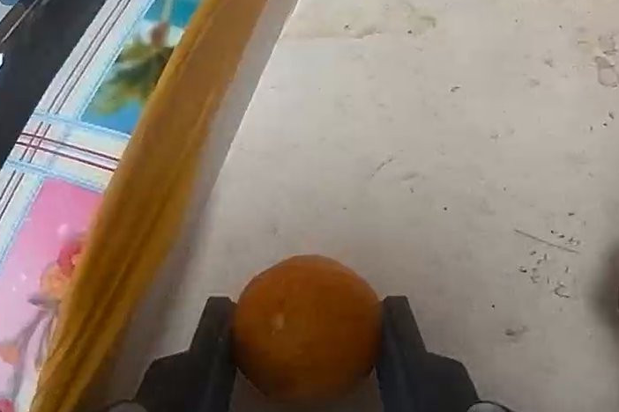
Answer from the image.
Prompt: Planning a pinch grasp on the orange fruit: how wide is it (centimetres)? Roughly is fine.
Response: 3 cm.

